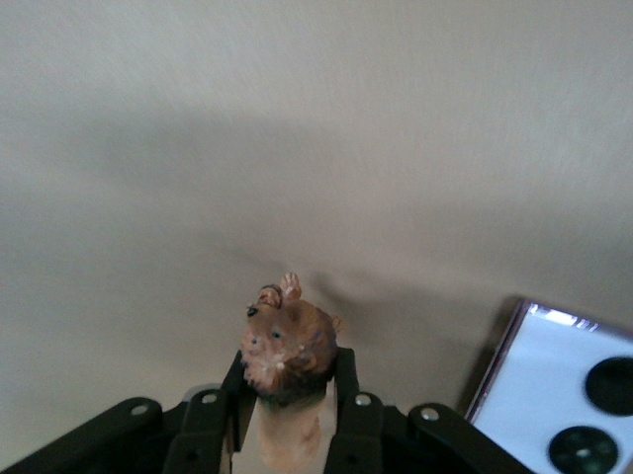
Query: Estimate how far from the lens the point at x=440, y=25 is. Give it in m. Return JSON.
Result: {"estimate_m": 0.160}
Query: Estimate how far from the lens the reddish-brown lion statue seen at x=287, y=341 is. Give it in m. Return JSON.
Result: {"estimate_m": 0.130}
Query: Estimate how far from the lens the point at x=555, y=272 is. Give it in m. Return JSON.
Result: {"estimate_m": 0.176}
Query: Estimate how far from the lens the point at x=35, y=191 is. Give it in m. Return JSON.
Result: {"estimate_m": 0.217}
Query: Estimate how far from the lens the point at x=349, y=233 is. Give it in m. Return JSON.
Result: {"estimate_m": 0.189}
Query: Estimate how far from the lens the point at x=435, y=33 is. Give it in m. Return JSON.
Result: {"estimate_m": 0.161}
